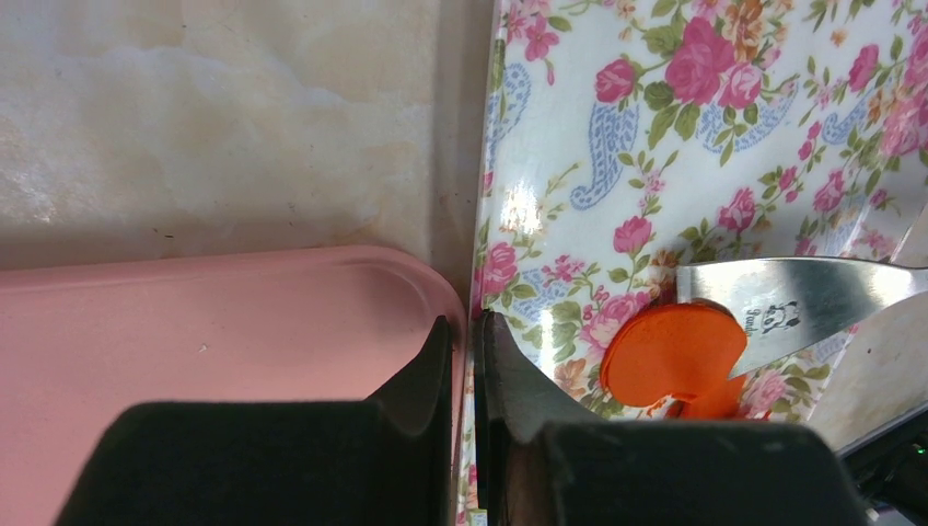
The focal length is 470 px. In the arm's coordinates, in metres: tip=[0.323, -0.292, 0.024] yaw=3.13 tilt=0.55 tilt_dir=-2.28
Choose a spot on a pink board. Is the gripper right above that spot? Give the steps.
Pink board: at (281, 326)
Spot straight below the gripper: (466, 316)
Gap right in the image: about -0.055 m
Gap up in the image: about 0.007 m, after correcting for the viewing angle (in raw pixels, the point is below the landing spot)
Image right, in the arm's axes = (cos(yaw), sin(yaw)) = (cos(3.13), sin(3.13)) = (-1.000, 0.012)
Image up, in the arm's axes = (-sin(yaw), cos(yaw)) = (-0.012, -1.000)
Move = gap right * image right + gap up * image up = -0.055 * (-1.000, 0.012) + 0.007 * (-0.012, -1.000) = (0.055, -0.008) m
Target = tip + move = (0.323, -0.292) + (0.055, -0.008) = (0.378, -0.300) m
Distance to move = sqrt(0.055^2 + (-0.008)^2) = 0.056 m
Lined up (within 0.02 m)? 0.056 >= 0.02, so no
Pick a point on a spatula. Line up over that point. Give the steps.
Spatula: at (793, 298)
Spot straight below the gripper: (466, 316)
Gap right in the image: about 0.140 m
Gap up in the image: about -0.015 m, after correcting for the viewing angle (in raw pixels, the point is above the landing spot)
Image right, in the arm's axes = (cos(yaw), sin(yaw)) = (cos(3.13), sin(3.13)) = (-1.000, 0.012)
Image up, in the arm's axes = (-sin(yaw), cos(yaw)) = (-0.012, -1.000)
Move = gap right * image right + gap up * image up = 0.140 * (-1.000, 0.012) + (-0.015) * (-0.012, -1.000) = (-0.140, 0.017) m
Target = tip + move = (0.323, -0.292) + (-0.140, 0.017) = (0.183, -0.275) m
Distance to move = sqrt((-0.140)^2 + 0.017^2) = 0.141 m
Lined up already (within 0.02 m)? 0.141 >= 0.02, so no
